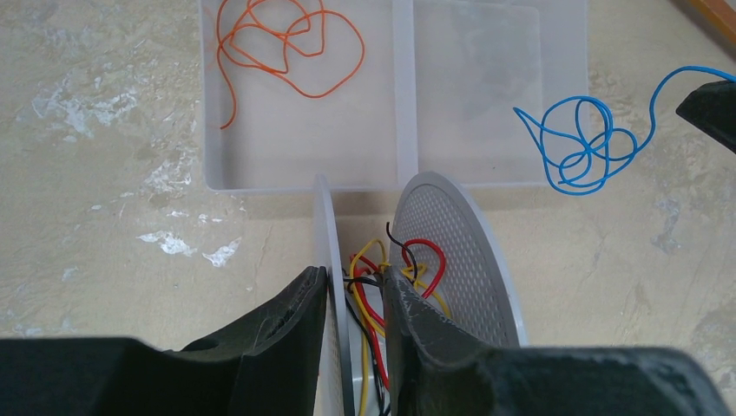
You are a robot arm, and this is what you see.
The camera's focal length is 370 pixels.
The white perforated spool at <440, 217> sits 6.4cm from the gripper's fingertips.
